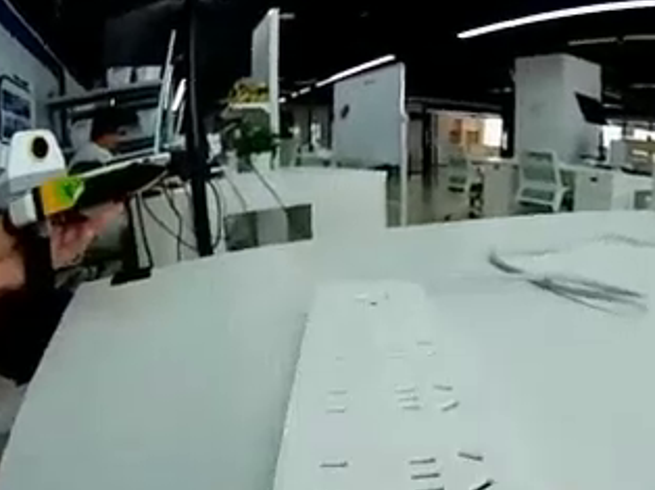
measured depth of the long white power strip located at (401, 443) - 11.5 cm
depth of the stand located at (192, 128) - 94.2 cm
dist the long white power strip located at (401, 443) to the stand located at (192, 128) - 94.7 cm
nearest pick (pixel (320, 259), pixel (270, 132)) - Pixel (320, 259)
distance from camera to pixel (157, 422) - 19.6 cm
